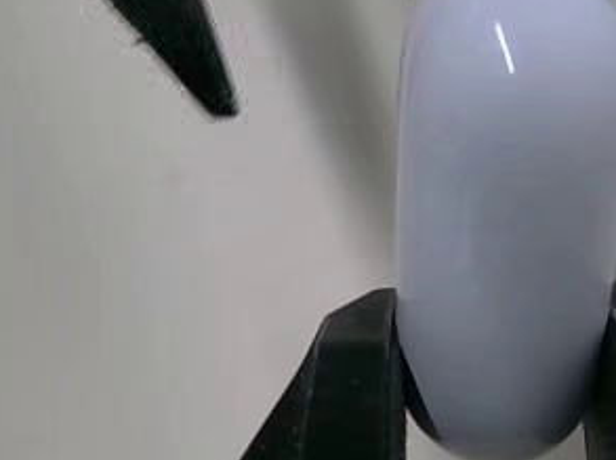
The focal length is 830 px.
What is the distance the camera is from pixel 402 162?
7.5 cm

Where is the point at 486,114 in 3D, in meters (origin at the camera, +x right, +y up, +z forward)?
(0.015, 0.009, 0.067)

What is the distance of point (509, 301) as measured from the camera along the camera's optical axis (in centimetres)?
7.2

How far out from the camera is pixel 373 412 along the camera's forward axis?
0.226 feet

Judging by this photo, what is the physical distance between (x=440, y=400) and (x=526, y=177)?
24 mm

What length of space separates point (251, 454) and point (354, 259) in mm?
101

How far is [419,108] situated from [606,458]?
38 mm

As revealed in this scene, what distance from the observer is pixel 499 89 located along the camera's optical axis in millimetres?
66

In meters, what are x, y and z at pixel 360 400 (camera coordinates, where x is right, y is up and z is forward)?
(0.005, -0.015, 0.070)

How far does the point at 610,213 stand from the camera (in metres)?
0.071

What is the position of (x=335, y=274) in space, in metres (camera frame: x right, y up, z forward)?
(0.006, -0.009, 0.169)

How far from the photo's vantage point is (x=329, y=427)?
0.225 ft

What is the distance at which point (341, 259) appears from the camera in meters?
0.169

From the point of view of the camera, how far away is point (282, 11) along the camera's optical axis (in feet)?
0.570

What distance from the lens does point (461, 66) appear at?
0.221ft
